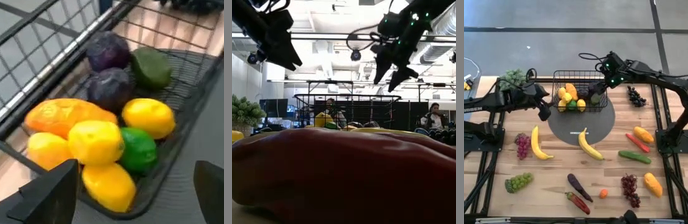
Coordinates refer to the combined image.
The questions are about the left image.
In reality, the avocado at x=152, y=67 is 2.4 inches wide.
